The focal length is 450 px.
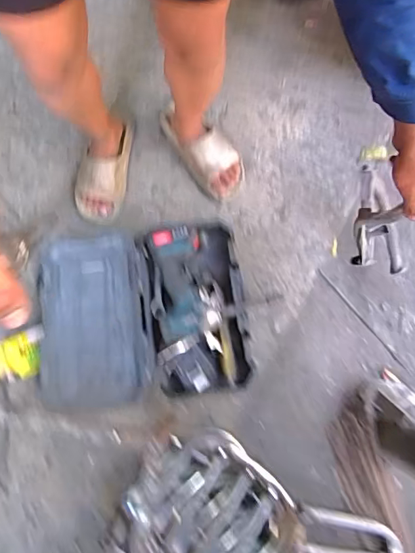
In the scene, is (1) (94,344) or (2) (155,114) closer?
(1) (94,344)

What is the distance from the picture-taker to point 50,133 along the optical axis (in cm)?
117.6

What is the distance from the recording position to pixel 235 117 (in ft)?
3.894

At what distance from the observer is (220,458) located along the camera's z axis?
96.6cm

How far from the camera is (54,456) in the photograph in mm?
1098

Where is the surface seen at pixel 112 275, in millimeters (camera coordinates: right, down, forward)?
(-226, -16, 1097)

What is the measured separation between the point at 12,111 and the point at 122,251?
20.92 inches

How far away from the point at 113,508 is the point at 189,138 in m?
0.811

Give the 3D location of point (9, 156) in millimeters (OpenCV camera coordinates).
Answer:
(-537, -329, 1167)

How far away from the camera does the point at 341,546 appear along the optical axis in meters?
1.041

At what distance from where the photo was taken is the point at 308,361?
110.9cm

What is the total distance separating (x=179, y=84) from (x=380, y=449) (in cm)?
80.2

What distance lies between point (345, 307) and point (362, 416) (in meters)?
0.228

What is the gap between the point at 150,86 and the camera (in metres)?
1.198

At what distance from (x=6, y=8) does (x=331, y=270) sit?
0.897 metres

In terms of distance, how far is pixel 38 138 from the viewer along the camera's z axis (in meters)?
1.176

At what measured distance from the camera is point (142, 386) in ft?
3.398

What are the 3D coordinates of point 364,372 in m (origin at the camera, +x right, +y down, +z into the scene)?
(0.345, 0.191, 1.098)

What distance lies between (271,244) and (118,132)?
484 mm

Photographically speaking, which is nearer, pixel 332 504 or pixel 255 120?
pixel 332 504

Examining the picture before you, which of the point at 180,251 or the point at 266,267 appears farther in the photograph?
the point at 266,267
